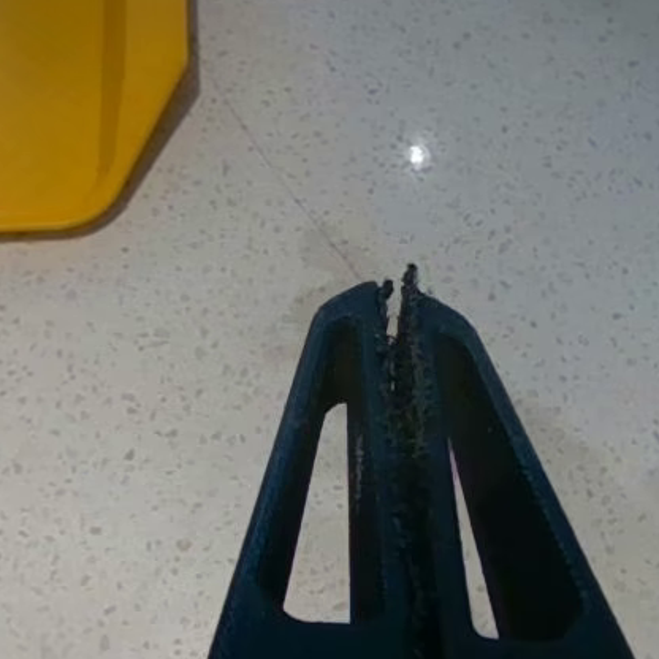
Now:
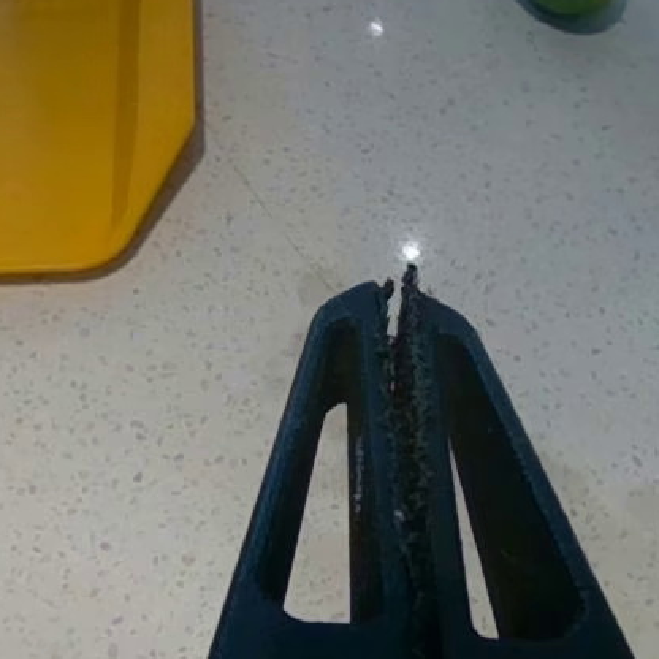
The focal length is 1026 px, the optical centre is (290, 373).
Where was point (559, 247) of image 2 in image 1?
[581, 200]
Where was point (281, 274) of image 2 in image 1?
[281, 231]
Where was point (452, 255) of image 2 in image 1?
[465, 210]
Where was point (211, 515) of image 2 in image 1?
[206, 496]
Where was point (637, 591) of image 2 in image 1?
[654, 577]
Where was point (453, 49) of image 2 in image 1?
out of view
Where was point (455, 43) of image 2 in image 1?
out of view
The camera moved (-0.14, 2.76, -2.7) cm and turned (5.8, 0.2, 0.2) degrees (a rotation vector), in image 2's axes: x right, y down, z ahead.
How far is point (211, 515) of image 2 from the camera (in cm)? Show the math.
In image 1: (206, 496)
Lens distortion: small
With the camera's turn undone = (206, 496) rotated by (-5.8, -0.2, -0.2) degrees = (202, 603)
Disparity in y = 603 - 515 = 88 px
Pixels from centre = 603 - 373 = 230 px
Depth = (focal length * move down - pixels from centre * move ahead) / disparity = (1026 * 2.76 - 230 * (-2.7)) / 88 = (2831.76 - (-621)) / 88 = 3452.76 / 88 = 39.2 cm
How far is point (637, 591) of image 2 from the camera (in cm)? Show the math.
In image 1: (654, 577)
Lens distortion: small
With the camera's turn undone = (654, 577) rotated by (-5.8, -0.2, -0.2) degrees = (660, 686)
Disparity in y = 686 - 591 = 95 px
Pixels from centre = 686 - 373 = 313 px
Depth = (focal length * move down - pixels from centre * move ahead) / disparity = (1026 * 2.76 - 313 * (-2.7)) / 95 = (2831.76 - (-845.1)) / 95 = 3676.86 / 95 = 38.7 cm
